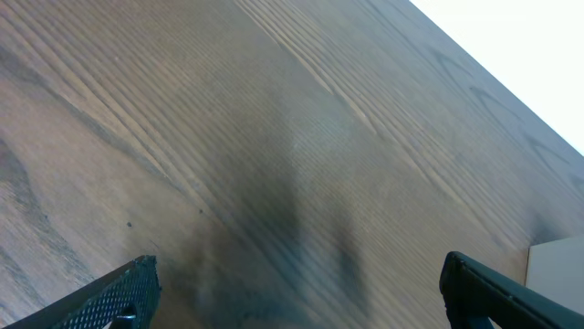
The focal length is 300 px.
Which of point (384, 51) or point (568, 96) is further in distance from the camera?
point (568, 96)

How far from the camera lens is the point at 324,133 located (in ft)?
0.897

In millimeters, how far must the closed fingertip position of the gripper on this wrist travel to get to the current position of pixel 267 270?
106

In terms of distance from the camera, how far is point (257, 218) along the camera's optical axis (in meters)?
0.208

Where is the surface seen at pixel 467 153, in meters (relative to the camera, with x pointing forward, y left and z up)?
(0.361, -0.213, 0.015)

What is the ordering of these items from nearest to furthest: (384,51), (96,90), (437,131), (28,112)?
(28,112)
(96,90)
(437,131)
(384,51)

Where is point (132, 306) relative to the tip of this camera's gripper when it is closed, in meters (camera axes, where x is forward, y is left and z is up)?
(-0.014, 0.044, -0.006)

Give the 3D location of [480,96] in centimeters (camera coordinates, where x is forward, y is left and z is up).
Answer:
(45.4, -28.8, 10.6)

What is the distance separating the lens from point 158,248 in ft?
0.569

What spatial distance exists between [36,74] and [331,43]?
0.912 feet

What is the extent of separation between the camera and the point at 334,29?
36.6 cm

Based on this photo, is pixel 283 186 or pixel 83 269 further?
pixel 283 186

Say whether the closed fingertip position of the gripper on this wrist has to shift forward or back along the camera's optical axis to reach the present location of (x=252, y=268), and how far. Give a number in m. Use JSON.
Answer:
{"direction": "forward", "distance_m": 0.095}

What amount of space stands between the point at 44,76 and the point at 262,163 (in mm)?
155

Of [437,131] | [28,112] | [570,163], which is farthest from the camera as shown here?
[570,163]

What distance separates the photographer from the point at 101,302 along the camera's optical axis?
69 millimetres

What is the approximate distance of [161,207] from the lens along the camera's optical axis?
0.184m

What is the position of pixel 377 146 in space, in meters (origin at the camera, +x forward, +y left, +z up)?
(0.296, -0.083, 0.018)

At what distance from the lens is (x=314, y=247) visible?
216 mm

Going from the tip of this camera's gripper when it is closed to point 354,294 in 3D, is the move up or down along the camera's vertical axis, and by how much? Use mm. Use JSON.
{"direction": "down", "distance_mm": 59}

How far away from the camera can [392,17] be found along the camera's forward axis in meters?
0.456

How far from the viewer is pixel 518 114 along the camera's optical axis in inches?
19.08

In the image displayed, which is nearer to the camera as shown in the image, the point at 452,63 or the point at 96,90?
the point at 96,90

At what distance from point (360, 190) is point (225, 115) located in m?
0.131

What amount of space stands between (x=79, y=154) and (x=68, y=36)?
0.099 meters

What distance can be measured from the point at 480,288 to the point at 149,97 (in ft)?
0.737
